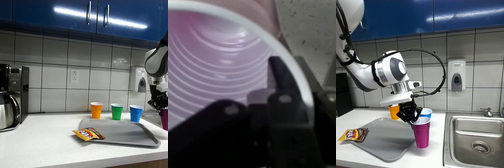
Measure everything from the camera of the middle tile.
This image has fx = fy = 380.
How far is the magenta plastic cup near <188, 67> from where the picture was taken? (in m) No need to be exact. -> ~0.21 m
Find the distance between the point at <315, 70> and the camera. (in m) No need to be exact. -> ~0.30 m
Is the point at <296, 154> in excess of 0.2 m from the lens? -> no
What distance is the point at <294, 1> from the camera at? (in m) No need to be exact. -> ~0.28 m
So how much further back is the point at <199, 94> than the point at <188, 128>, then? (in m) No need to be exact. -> ~0.10 m
